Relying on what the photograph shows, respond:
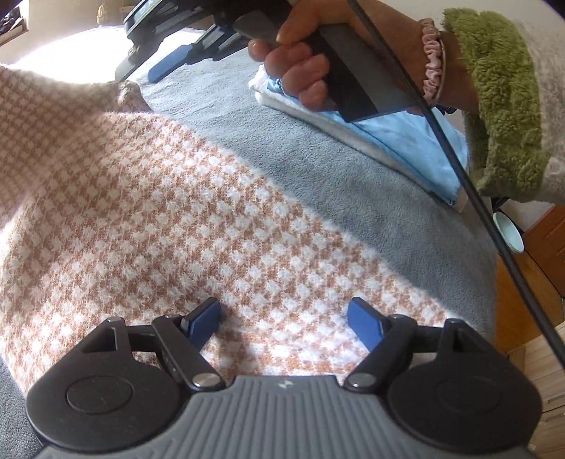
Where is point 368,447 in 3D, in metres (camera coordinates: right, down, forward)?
(0.016, 0.039, 0.037)

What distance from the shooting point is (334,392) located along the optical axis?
0.183 feet

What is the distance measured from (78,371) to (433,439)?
0.087 metres

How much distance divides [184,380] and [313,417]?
0.115ft

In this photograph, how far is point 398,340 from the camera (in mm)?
80

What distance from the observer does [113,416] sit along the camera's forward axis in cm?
3.9

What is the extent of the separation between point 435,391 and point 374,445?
0.022 metres

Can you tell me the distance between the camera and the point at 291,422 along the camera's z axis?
4.5 cm

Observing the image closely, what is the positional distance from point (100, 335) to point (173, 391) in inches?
1.77

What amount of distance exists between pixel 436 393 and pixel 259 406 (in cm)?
4.2

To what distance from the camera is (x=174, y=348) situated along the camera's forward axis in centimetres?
7.4

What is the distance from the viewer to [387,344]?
0.078 meters

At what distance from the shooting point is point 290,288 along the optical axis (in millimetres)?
150

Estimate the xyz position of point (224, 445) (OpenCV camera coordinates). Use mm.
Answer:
(-12, 39, 38)

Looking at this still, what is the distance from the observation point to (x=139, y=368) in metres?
0.058

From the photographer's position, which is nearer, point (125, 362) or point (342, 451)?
point (342, 451)

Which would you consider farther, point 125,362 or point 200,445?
point 125,362

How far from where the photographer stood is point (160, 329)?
86mm

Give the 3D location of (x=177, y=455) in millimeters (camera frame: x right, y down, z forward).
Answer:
(-20, 41, 35)

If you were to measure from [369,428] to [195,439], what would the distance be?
0.114ft
